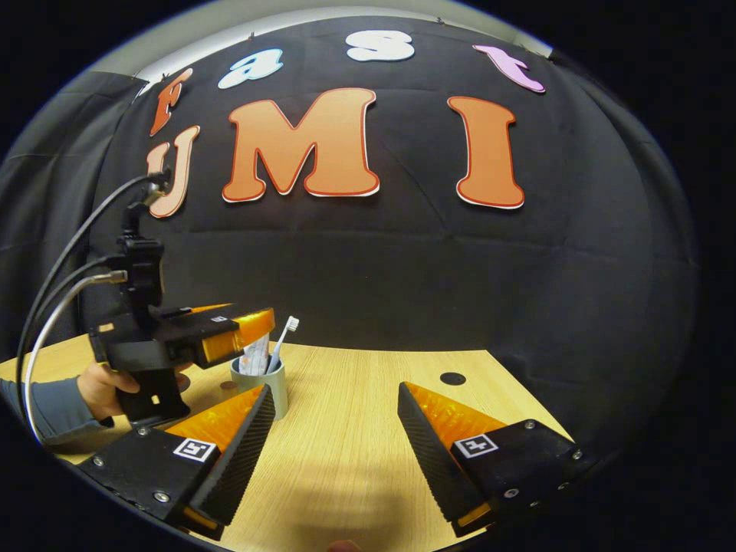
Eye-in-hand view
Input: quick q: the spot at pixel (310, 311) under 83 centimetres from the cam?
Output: Yes.
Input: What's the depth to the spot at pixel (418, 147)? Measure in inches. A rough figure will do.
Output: About 17 inches.
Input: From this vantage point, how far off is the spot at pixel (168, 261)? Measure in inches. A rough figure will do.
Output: About 21 inches.
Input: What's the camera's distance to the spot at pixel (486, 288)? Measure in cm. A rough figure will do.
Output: About 49 centimetres.
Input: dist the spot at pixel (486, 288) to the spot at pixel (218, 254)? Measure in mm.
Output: About 628 millimetres.
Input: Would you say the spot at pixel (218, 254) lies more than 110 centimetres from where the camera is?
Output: No.
